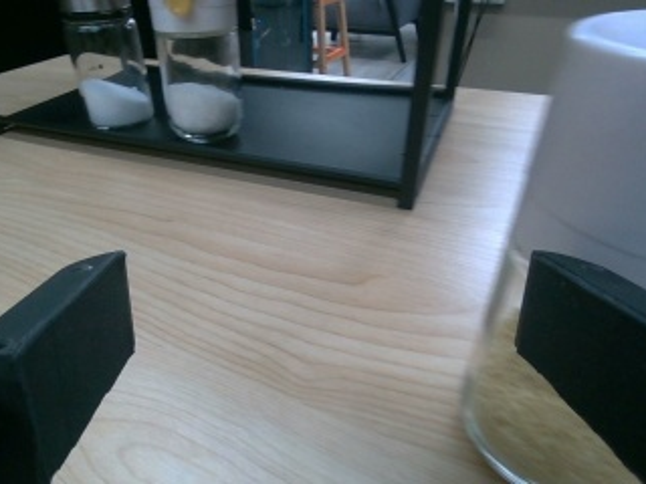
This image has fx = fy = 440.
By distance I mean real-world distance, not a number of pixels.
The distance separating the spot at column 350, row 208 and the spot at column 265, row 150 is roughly 4 inches.
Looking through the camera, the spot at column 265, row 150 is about 13 inches away.
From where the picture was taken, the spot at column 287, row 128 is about 14 inches away.
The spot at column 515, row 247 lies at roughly 4 inches from the camera.
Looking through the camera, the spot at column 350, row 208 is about 11 inches away.
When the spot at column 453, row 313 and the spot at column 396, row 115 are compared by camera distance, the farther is the spot at column 396, row 115.
